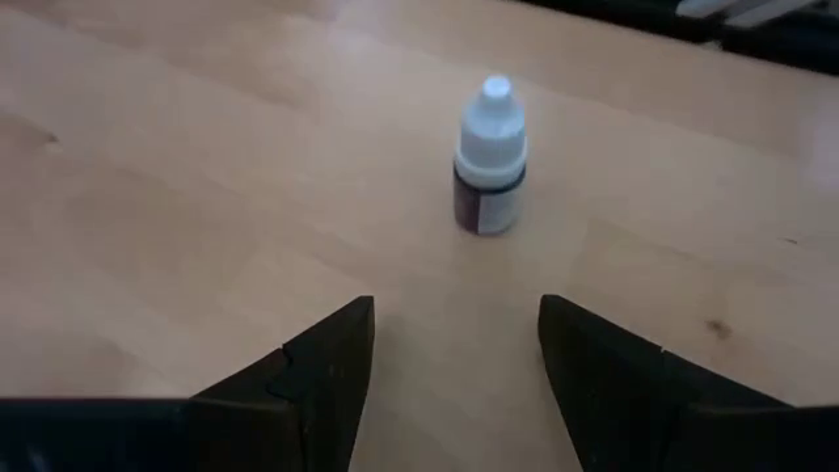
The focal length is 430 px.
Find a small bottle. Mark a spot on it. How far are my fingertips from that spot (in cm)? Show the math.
Where the fingertips would meet: at (462, 314), depth ~ 11.0 cm
Small bottle: at (490, 156), depth ~ 10.0 cm
Forward = object depth - fingertip depth = 10.0 - 11.0 = -1.0 cm
Right of the fingertips ~ 0.6 cm
Down from the fingertips ~ -3.9 cm
Distance = sqrt(forward**2 + right**2 + down**2) = sqrt((-1.0)**2 + 0.6**2 + (-3.9)**2) = 4.1 cm
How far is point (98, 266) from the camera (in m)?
0.131
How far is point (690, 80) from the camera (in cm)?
15.5
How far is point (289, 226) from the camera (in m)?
0.134
